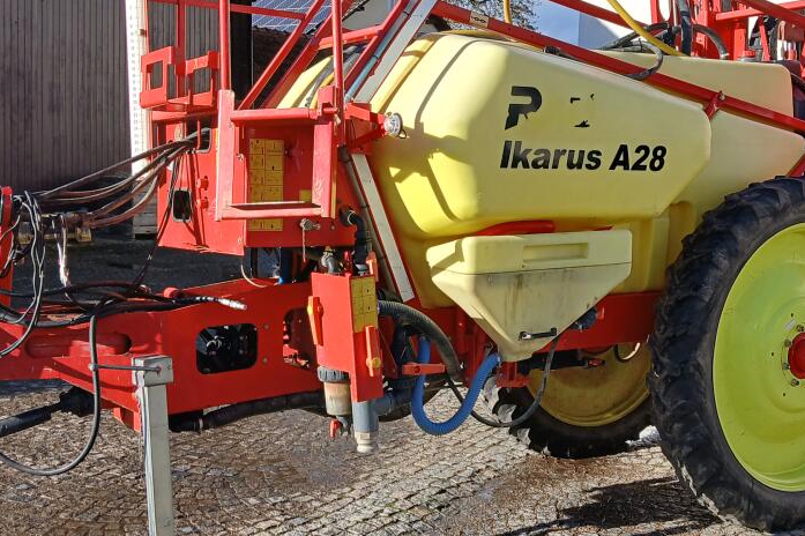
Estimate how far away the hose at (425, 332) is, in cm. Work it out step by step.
Edges: (378, 300), (460, 373)
Physical span ≈ 43.3 cm
Apparent span = √((460 - 378)² + (373 - 300)²) = 110 px
Focal length ≈ 1040 px
Depth = focal length × physical span / apparent span = 1040 × 43.3 / 110 = 409.4 cm
